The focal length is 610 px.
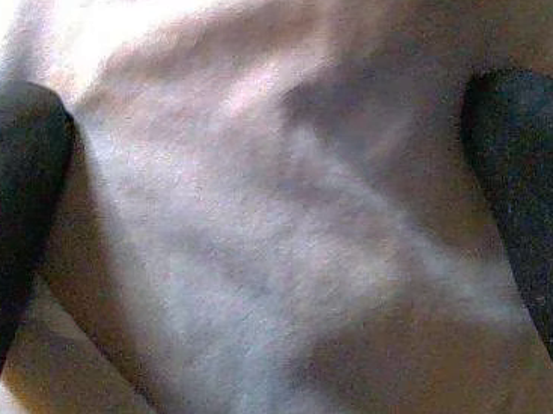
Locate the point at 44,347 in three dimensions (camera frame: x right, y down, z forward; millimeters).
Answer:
(-34, 20, 89)

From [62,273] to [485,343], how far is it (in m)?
0.064

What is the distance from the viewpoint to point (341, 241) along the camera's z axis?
0.088 m

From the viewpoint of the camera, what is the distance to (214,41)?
0.281 ft

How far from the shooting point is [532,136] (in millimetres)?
82

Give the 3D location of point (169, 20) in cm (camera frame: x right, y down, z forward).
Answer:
(-1.6, -2.8, 8.6)

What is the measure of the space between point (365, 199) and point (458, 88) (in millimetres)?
25

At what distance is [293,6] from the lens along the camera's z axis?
0.276 feet

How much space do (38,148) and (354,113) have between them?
0.149 ft

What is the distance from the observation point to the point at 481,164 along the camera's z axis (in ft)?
0.318

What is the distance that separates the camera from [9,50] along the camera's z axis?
0.093 m

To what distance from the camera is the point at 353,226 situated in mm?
88

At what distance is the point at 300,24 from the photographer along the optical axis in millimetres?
84

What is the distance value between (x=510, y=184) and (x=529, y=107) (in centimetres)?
1.3

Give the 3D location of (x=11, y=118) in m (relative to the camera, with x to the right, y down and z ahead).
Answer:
(-0.035, -0.012, 0.077)

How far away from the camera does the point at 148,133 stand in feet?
0.292

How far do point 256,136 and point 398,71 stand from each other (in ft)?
0.077
